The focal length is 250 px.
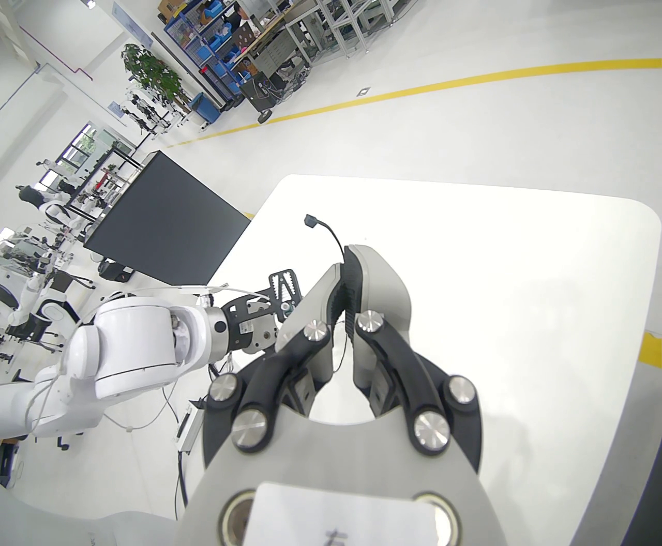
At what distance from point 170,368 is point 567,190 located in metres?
1.566

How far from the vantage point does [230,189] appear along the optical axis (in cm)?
338.2

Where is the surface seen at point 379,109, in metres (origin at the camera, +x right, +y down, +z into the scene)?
(0.422, -1.430, 2.323)

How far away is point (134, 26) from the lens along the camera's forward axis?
4.107 meters

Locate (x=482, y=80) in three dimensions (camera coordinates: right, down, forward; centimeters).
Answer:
(109.2, -133.1, 176.2)

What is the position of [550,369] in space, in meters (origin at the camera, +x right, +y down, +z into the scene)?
(0.283, 0.148, 0.308)

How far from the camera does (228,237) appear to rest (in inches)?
80.96

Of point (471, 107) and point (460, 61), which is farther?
point (460, 61)

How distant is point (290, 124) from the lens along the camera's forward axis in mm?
3362

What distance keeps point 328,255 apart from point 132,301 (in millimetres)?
433

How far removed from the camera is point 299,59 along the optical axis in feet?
15.219

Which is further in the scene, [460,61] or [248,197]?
[248,197]

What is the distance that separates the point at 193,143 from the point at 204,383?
239.50 inches

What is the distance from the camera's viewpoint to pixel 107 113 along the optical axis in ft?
17.373

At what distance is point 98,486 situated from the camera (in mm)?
1713

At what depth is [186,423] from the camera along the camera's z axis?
4.965ft

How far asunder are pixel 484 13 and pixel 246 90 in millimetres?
3665

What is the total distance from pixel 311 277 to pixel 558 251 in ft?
1.591

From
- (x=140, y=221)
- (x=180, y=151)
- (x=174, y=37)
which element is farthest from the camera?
(x=180, y=151)

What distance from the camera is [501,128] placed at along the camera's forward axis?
1.460 m

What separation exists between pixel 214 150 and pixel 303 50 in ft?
8.129

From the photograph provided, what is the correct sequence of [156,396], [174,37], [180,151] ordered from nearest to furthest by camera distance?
[156,396], [174,37], [180,151]
